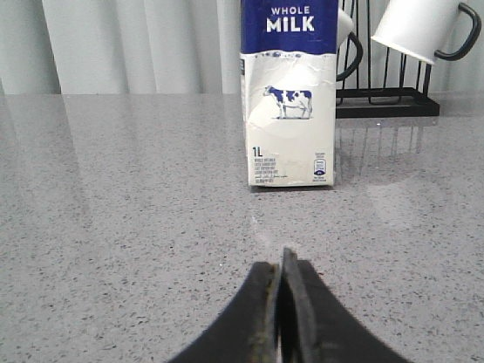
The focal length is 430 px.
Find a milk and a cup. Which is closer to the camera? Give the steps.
Milk: at (288, 45), depth ≈ 32.3 cm
Cup: at (415, 28), depth ≈ 51.6 cm
Comparison: 32.3 < 51.6
Closer to the camera: milk
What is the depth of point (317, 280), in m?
0.104
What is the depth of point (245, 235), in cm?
30.6
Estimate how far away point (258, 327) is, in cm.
8.1
